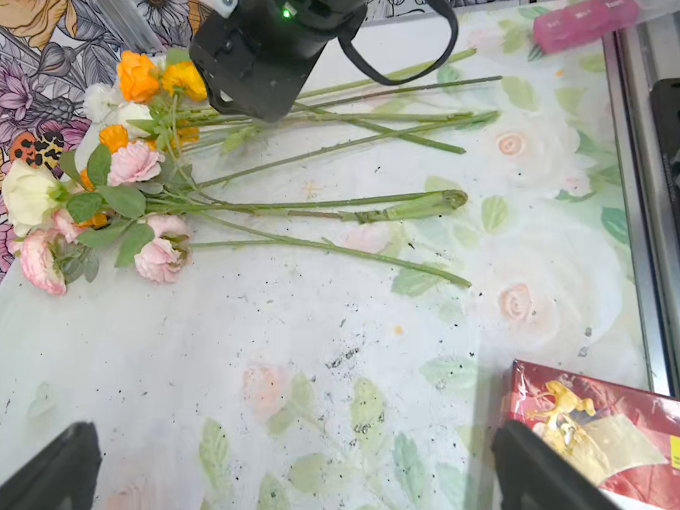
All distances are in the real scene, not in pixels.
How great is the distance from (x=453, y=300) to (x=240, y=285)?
0.683 feet

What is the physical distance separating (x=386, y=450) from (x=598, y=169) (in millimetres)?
290

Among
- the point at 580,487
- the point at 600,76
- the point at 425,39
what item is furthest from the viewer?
the point at 425,39

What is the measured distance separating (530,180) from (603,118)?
0.09m

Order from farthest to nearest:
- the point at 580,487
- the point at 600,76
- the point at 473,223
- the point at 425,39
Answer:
the point at 425,39
the point at 600,76
the point at 473,223
the point at 580,487

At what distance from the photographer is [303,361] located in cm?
37.3

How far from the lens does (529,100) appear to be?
43.0 cm

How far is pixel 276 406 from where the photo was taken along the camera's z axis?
1.186ft

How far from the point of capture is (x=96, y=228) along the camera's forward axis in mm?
471

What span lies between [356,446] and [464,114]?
320 mm

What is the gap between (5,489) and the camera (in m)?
0.07

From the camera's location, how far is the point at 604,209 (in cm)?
36.6

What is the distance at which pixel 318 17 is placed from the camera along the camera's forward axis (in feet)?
0.65

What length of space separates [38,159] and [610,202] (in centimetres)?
72.0

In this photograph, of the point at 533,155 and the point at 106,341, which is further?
the point at 106,341

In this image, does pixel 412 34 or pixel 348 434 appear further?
pixel 412 34

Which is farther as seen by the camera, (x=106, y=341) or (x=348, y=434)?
(x=106, y=341)

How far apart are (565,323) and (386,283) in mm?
140

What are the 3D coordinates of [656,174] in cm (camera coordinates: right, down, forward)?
(26.1, -6.5, 36.6)

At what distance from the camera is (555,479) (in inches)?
3.38

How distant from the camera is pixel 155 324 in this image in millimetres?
428

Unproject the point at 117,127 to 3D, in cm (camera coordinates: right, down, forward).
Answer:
(-26.6, -14.2, 44.9)

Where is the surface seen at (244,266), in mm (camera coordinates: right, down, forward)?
(-104, 10, 431)
